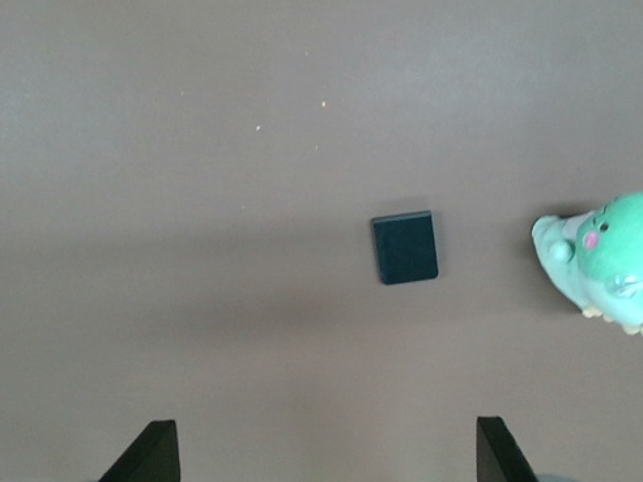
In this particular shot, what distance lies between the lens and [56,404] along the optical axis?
714 mm

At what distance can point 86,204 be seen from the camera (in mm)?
650

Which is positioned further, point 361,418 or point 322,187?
point 361,418

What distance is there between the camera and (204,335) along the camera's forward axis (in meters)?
0.669

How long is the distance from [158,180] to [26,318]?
0.264 meters

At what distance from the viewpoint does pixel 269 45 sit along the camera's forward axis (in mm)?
588

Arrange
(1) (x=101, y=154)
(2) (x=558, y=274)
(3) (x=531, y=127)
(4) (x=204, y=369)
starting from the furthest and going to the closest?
1. (4) (x=204, y=369)
2. (1) (x=101, y=154)
3. (3) (x=531, y=127)
4. (2) (x=558, y=274)

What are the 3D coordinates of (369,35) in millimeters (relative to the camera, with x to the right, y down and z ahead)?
(55, -234, 573)

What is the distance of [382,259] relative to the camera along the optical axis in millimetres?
610

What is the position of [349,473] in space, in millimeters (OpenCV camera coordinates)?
(39, 319, 687)

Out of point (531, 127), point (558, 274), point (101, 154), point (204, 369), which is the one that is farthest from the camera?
point (204, 369)

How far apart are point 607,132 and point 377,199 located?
279mm

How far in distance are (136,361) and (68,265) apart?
151 mm

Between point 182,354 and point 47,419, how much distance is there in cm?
22.1

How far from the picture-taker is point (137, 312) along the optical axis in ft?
2.207

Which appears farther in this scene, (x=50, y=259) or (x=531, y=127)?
(x=50, y=259)

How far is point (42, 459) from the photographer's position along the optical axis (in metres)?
0.734

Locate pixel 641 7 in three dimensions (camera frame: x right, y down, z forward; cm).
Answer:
(35.5, -26.1, 53.2)

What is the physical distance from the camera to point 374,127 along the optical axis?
0.593 metres

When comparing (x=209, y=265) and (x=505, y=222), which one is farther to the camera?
(x=209, y=265)

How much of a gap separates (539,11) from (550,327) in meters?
0.376

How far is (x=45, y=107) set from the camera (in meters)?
0.632

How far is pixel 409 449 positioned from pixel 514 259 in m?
0.292
